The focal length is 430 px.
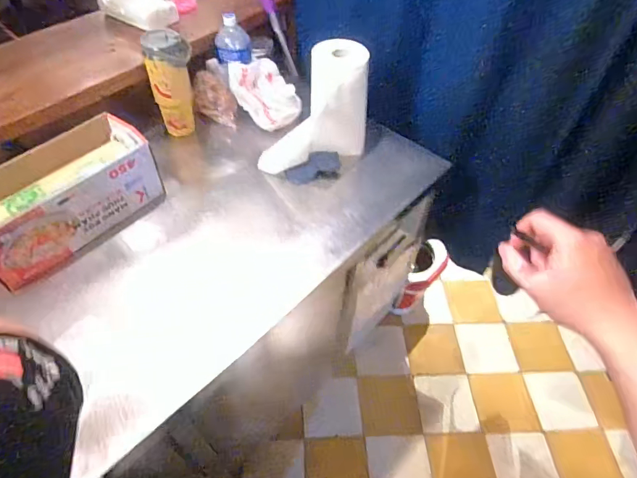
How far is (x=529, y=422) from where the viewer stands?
1.684 m

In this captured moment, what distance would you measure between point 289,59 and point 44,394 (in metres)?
1.160

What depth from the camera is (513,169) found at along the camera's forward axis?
1149 mm

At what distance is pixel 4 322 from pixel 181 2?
3.147 feet

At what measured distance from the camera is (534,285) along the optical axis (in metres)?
0.432

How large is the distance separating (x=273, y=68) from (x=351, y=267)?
1.919 feet

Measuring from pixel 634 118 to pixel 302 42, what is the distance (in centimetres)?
92.8

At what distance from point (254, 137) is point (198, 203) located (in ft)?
0.887

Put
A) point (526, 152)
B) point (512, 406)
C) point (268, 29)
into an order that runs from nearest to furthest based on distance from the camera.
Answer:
1. point (526, 152)
2. point (268, 29)
3. point (512, 406)

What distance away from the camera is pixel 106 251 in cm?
87.5

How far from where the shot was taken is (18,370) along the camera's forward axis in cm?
33.9

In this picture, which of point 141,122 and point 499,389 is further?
point 499,389

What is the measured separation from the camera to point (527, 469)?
1.450 m

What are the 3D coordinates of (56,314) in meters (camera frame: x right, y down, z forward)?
(-0.497, 0.142, 0.790)

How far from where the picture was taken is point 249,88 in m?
1.103

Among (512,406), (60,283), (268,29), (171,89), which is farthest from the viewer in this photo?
(512,406)

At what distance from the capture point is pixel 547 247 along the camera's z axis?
1.411 feet

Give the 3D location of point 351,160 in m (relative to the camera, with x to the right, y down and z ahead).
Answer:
(0.083, -0.201, 1.094)

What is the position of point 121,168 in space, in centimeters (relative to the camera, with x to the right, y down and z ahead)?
(-40.0, -14.4, 85.2)

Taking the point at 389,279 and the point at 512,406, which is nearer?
the point at 389,279

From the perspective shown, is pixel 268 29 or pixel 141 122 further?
pixel 268 29

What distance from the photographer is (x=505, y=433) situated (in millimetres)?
1513

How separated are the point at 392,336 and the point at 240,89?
3.766 feet
